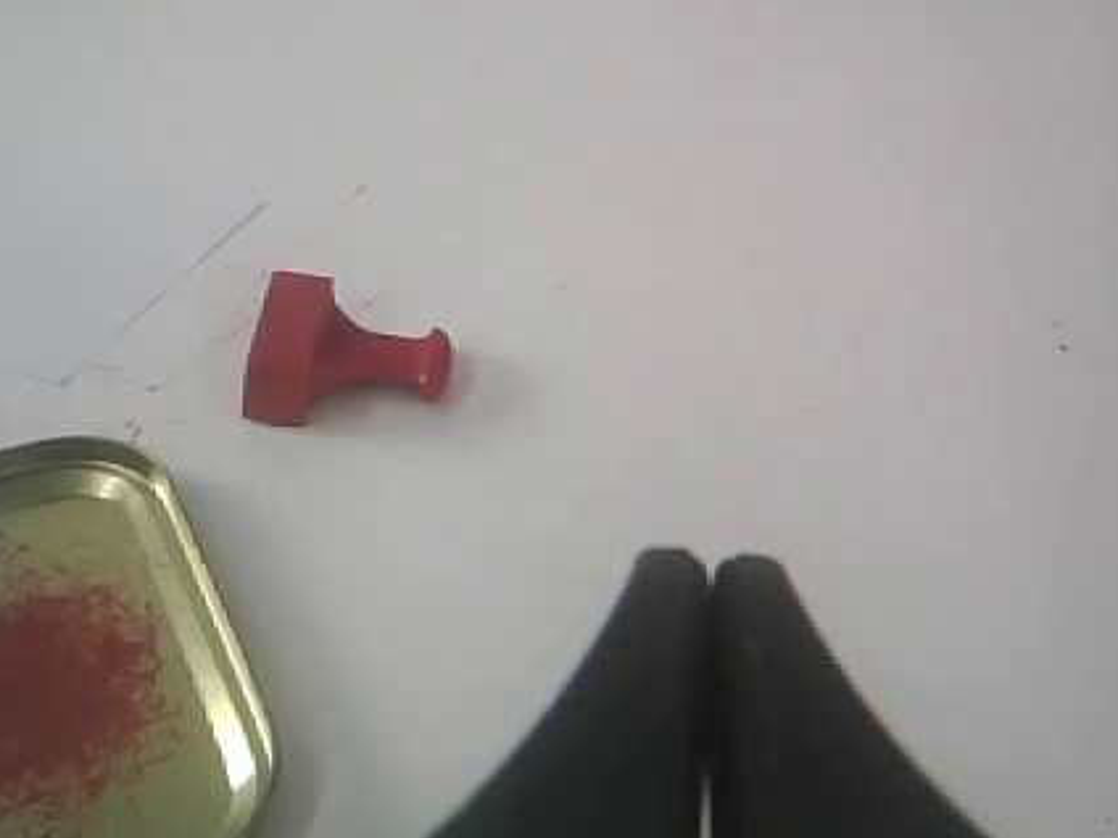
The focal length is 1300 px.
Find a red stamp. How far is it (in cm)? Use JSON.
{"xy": [338, 354], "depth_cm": 36.5}
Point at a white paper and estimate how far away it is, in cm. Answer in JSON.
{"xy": [27, 235], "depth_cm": 41.8}
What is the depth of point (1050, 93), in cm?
56.5
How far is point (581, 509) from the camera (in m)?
0.35
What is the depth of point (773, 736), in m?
0.08
